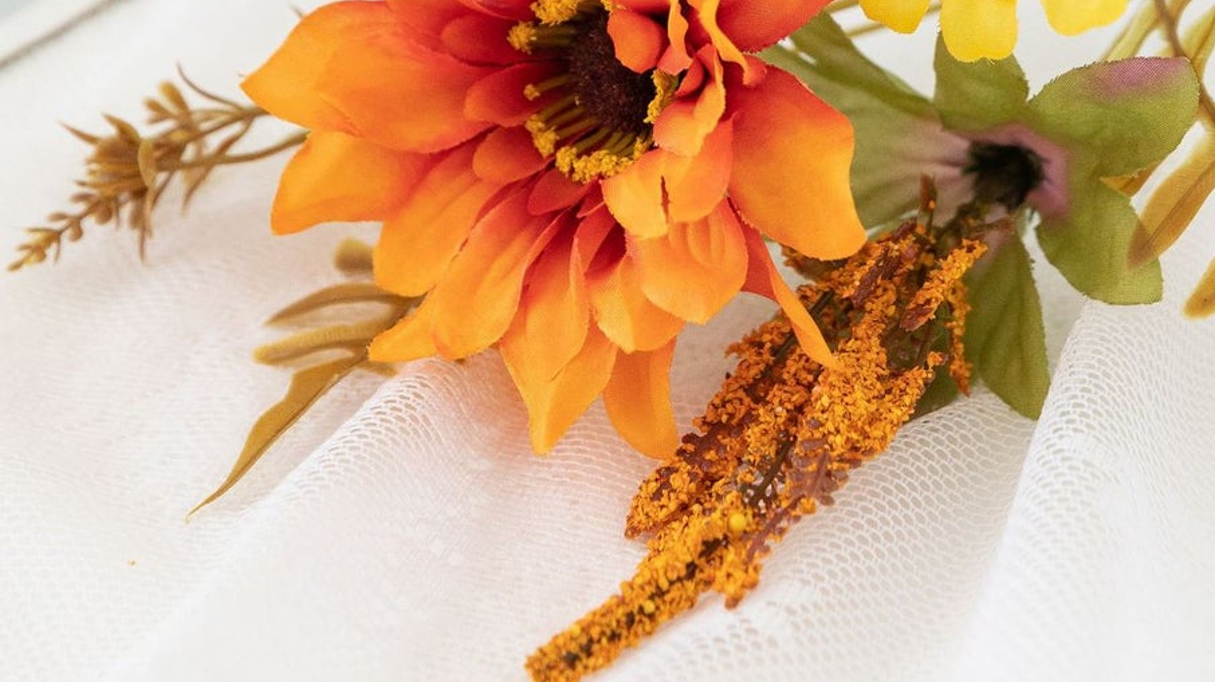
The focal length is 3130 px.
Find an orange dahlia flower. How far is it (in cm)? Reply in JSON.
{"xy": [566, 91], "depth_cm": 43.5}
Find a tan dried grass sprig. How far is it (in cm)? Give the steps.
Location: (150, 164)
Edge pixels: (11, 265), (255, 106)
Size in pixels = √((255 − 11)² + (265 − 106)²) = 291 px
Real size ≈ 4.6 cm
Depth = focal length × real size / size in pixels = 3130 × 4.6 / 291 = 49.5 cm
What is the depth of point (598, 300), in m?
0.42
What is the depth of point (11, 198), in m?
0.52
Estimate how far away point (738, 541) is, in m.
0.42
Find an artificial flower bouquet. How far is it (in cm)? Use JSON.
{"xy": [739, 27], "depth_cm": 42.0}
